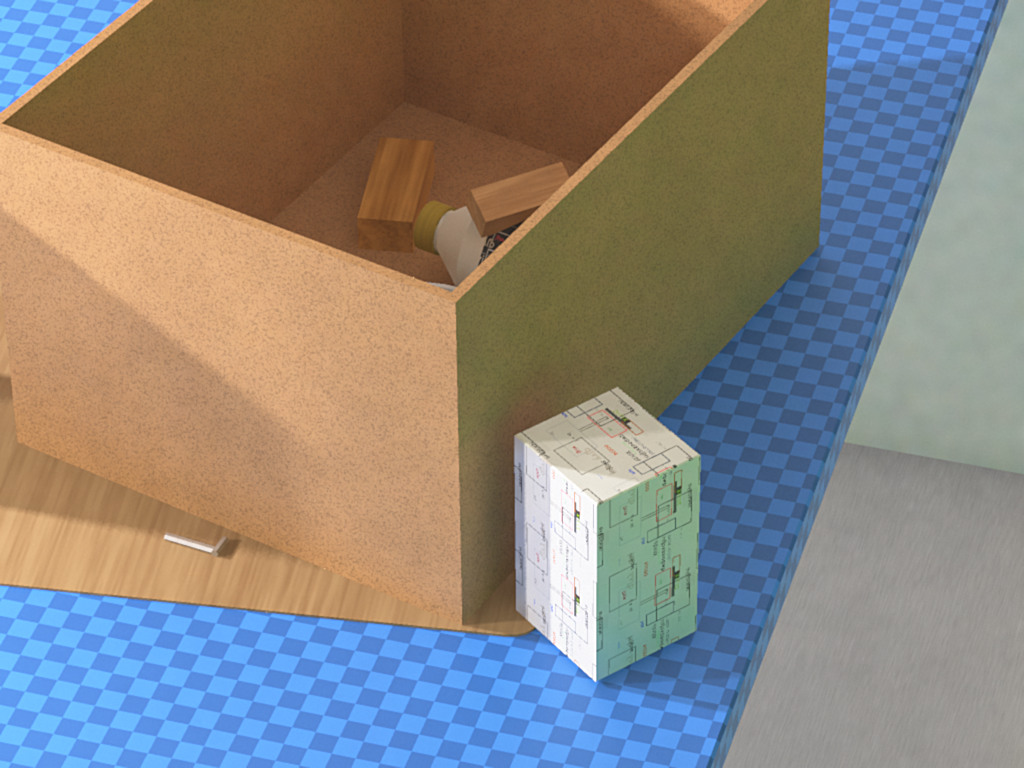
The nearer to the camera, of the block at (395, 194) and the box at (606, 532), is the box.
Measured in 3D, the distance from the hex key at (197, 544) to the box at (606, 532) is 27 cm.
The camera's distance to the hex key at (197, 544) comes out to 238 cm.
